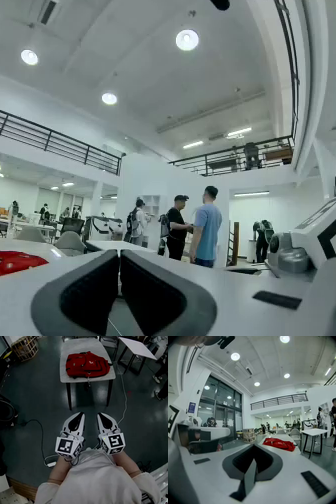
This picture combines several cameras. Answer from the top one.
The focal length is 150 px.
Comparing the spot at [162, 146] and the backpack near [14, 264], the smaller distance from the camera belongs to the backpack near [14, 264].
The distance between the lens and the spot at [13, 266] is 0.31m.
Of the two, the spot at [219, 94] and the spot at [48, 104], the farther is the spot at [219, 94].
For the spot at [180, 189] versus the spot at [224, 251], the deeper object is the spot at [180, 189].
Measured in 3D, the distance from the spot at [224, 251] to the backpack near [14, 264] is 3.63m.
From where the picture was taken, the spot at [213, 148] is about 9.16m away.
